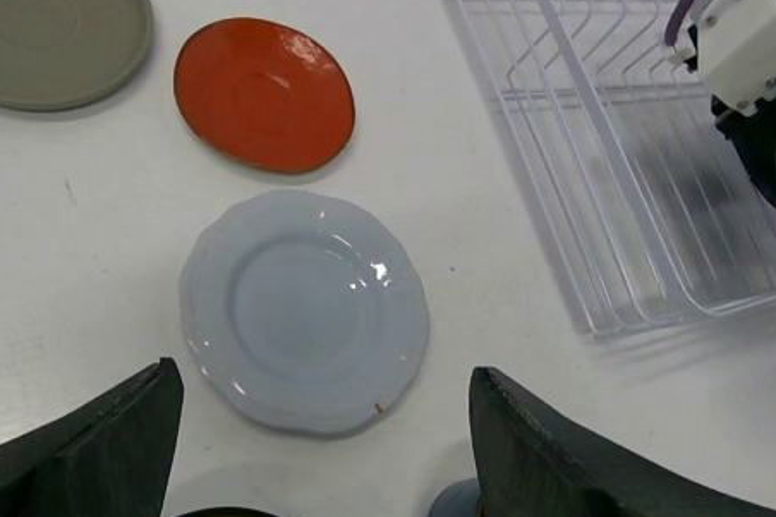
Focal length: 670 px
**Which vertical rule-of-thirds line is the orange-red plate at x=261, y=91 nearer to: right or left?**
left

**For a person standing where the camera is and facing the same way, which hand, left or right, is farther from the orange-red plate at x=261, y=91?**
right

